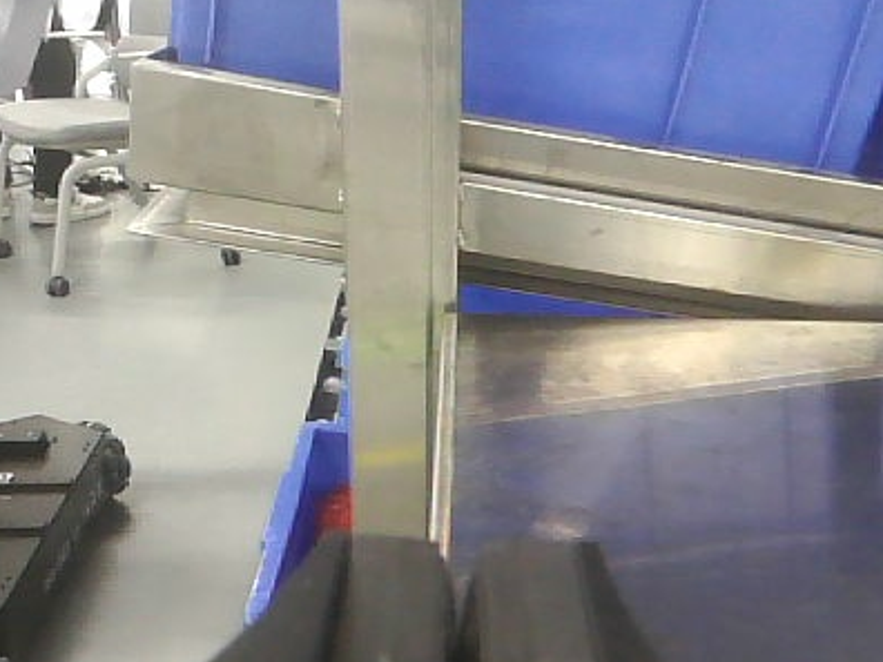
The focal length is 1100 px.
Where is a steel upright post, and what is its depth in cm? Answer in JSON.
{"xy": [395, 201], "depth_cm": 60.8}
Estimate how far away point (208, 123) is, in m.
0.646
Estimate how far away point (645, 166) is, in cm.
65.0
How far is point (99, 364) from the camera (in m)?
2.494
